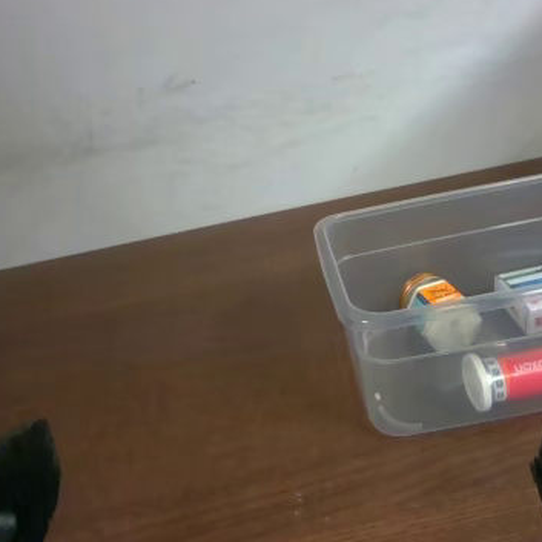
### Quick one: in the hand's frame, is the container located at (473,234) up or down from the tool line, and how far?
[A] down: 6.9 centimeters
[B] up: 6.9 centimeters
[A] down: 6.9 centimeters

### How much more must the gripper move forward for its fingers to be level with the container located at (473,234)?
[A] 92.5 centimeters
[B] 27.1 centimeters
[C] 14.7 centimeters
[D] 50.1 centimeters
[B] 27.1 centimeters

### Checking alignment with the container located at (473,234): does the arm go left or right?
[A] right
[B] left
[A] right

